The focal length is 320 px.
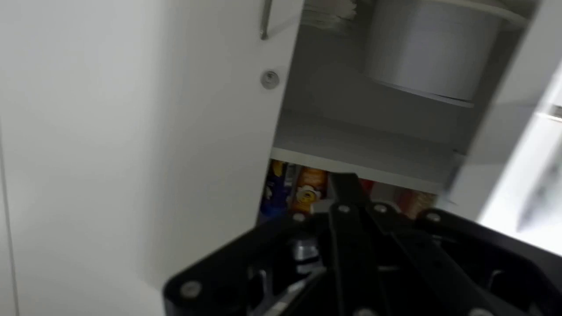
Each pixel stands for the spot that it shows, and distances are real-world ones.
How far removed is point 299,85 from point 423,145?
11.30 inches

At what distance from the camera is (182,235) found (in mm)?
532

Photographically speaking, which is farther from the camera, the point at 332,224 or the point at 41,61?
the point at 41,61

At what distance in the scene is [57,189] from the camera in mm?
514

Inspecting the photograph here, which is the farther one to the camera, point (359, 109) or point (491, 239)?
point (359, 109)

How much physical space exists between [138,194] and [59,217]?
0.495 ft

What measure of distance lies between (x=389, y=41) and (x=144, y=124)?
1.251 feet

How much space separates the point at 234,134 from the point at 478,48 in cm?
35.5

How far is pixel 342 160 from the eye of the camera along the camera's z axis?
0.497m

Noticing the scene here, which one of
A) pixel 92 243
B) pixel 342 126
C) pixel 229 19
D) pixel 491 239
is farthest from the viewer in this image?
pixel 342 126

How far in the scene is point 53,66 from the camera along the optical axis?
436 mm

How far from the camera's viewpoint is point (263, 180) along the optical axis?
0.485 metres

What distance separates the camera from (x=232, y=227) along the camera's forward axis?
20.45 inches

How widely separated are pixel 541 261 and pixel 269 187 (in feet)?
1.541

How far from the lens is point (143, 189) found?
0.505 m

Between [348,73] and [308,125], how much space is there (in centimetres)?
15.1

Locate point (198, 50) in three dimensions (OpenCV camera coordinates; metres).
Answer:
(-0.111, -0.141, 0.418)

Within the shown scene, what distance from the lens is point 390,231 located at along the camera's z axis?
0.352ft

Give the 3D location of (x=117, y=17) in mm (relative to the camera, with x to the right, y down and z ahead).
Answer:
(-209, -179, 408)

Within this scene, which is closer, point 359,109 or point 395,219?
point 395,219

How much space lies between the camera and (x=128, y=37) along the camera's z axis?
0.416 metres

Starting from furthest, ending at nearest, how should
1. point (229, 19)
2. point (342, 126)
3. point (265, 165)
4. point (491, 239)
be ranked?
1. point (342, 126)
2. point (265, 165)
3. point (229, 19)
4. point (491, 239)

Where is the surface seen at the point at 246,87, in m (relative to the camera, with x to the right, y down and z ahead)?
(-0.050, -0.096, 0.433)
